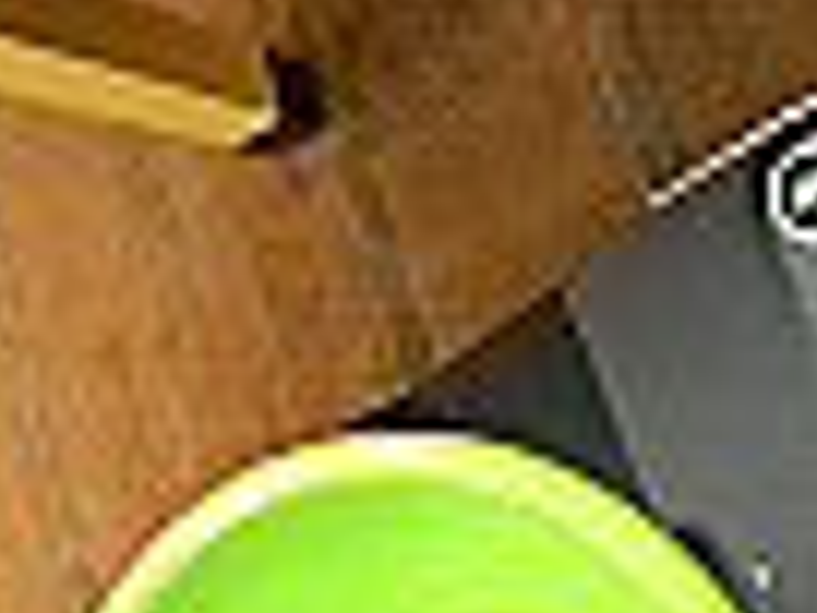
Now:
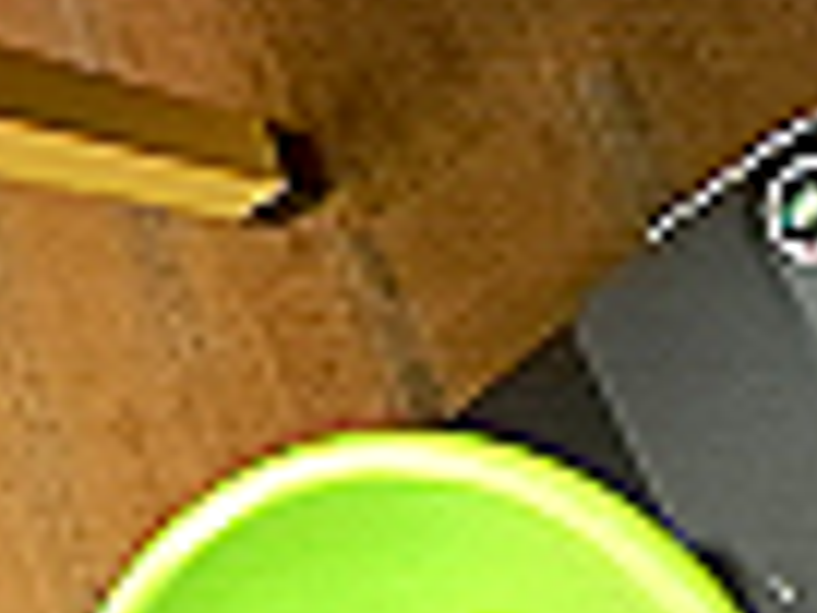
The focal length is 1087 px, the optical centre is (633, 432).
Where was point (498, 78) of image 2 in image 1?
[505, 18]
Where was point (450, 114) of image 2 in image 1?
[452, 52]
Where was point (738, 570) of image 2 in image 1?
[724, 559]
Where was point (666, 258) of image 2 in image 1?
[665, 230]
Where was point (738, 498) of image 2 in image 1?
[722, 481]
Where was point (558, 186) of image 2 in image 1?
[560, 138]
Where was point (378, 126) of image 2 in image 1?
[378, 59]
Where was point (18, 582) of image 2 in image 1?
out of view
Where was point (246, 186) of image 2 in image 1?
[240, 114]
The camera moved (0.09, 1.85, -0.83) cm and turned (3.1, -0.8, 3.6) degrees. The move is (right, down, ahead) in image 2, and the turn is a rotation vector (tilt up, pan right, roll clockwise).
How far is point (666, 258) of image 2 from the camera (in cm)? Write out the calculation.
In image 1: (665, 230)
Lens distortion: small
With the camera's turn undone = (665, 230) rotated by (-3.1, 0.8, -3.6) degrees = (669, 288)
Parallax in y = 288 - 258 = 30 px
Pixels from centre = 288 - 432 = -144 px
Depth = (focal length * move down - pixels from centre * move ahead) / parallax = (1087 * 1.85 - (-144) * (-0.83)) / 30 = (2010.95 - 119.52) / 30 = 1891.43 / 30 = 63.0 cm
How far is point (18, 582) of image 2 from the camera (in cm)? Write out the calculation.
In image 1: out of view, so can't triangulate
Depth by eye ~ 146.1 cm
